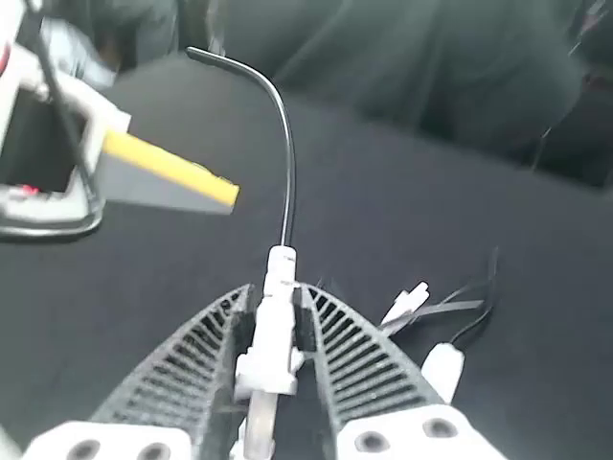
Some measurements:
Check which of the spot at (520, 255) and the white two-prong plug @ (270, 336) is farther from the camera.
spot at (520, 255)
Check which of the spot at (417, 356) and the spot at (35, 71) is farther from the camera.
spot at (417, 356)
Check which of the spot at (315, 80) and the spot at (210, 424) is farther from the camera.
spot at (315, 80)
Check which of the spot at (524, 419) and the spot at (283, 43) is farther from the camera.
spot at (283, 43)
